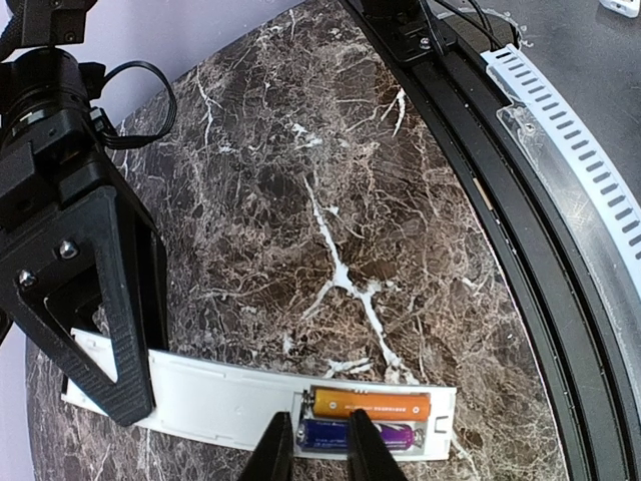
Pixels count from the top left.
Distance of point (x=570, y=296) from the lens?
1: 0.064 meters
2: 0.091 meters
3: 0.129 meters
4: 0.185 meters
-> 4: 0.185 meters
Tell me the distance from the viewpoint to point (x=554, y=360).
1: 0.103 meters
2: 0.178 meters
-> 2: 0.178 meters
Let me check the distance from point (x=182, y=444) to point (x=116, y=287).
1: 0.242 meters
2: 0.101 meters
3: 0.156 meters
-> 1: 0.242 meters
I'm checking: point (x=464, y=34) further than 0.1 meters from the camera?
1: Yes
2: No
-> 1: Yes
